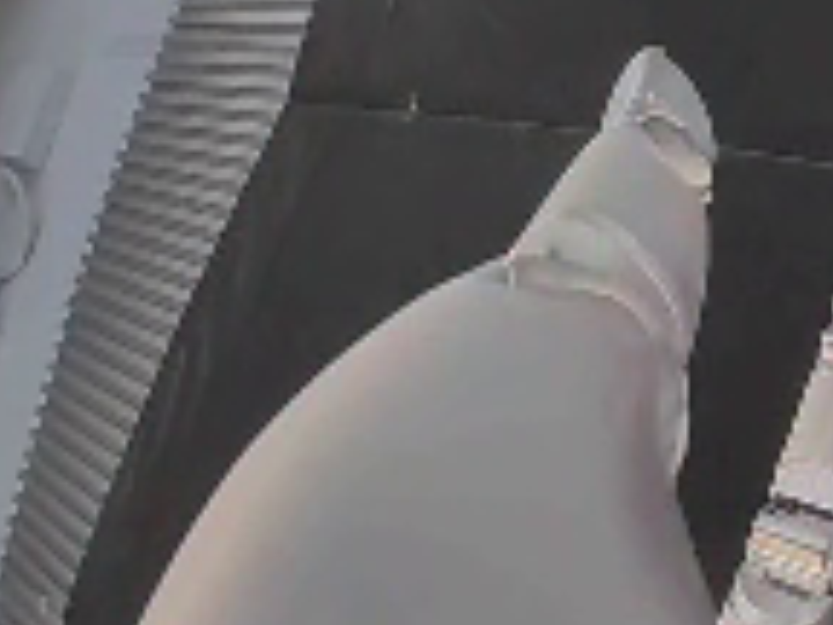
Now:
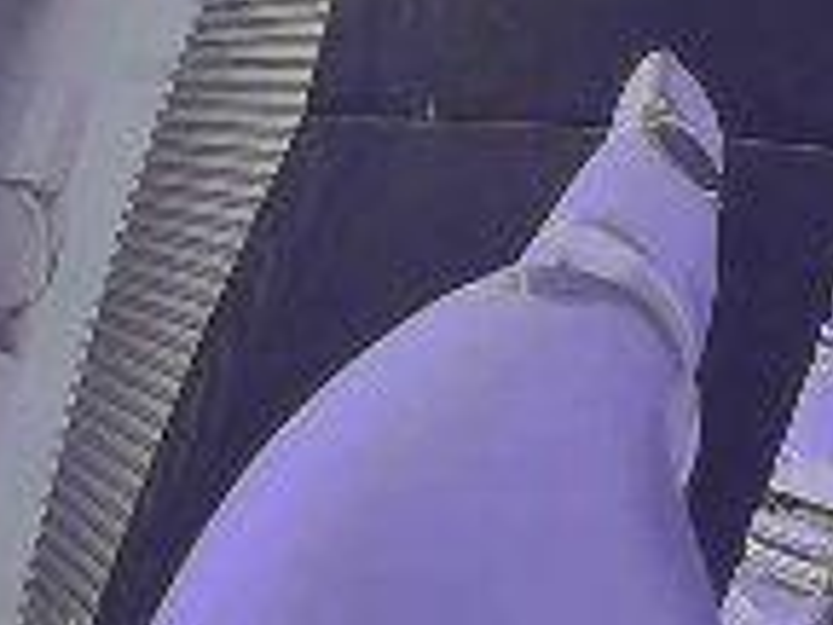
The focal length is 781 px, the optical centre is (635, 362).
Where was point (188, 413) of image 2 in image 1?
[165, 396]
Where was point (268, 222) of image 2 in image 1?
[250, 207]
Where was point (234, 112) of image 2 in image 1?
[216, 96]
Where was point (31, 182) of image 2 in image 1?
[14, 158]
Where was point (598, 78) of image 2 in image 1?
[583, 77]
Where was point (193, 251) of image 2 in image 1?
[175, 234]
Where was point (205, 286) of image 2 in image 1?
[185, 269]
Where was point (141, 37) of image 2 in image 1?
[126, 16]
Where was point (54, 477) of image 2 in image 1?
[30, 454]
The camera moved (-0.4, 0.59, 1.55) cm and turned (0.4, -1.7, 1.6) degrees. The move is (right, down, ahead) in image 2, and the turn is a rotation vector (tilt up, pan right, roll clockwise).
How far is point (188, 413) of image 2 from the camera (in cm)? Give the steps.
Same point in image 1: (165, 396)
Lens distortion: too large to triangulate
Depth ~ 116.1 cm
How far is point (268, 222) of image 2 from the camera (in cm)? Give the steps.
Same point in image 1: (250, 207)
Lens distortion: too large to triangulate
Depth ~ 119.1 cm
